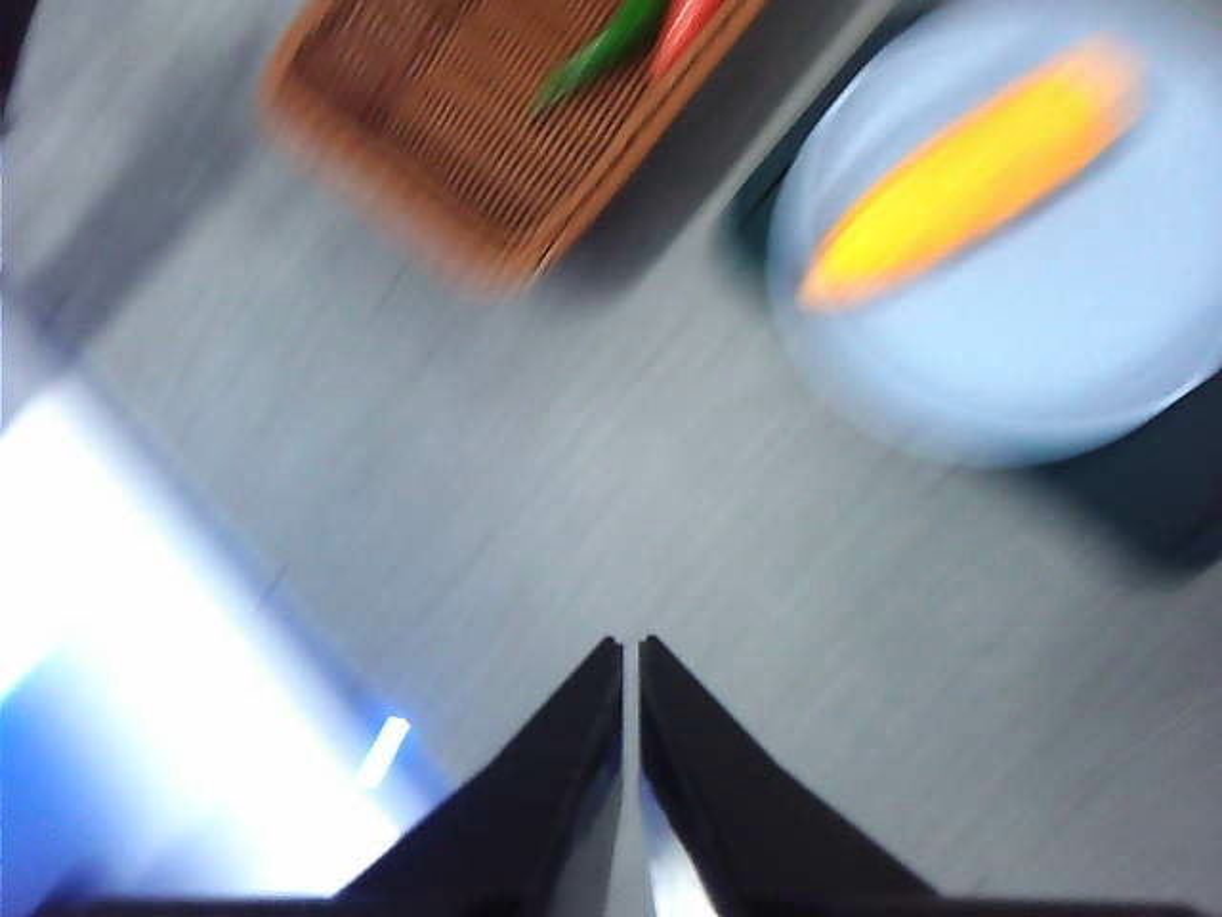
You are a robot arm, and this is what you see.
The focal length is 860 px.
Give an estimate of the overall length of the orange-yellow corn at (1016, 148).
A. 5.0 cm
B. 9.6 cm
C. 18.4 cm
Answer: C
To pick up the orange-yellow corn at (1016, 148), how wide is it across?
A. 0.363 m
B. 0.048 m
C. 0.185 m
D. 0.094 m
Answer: B
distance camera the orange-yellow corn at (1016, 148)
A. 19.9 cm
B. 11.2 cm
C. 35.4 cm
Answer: C
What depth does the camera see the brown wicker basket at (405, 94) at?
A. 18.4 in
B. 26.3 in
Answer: A
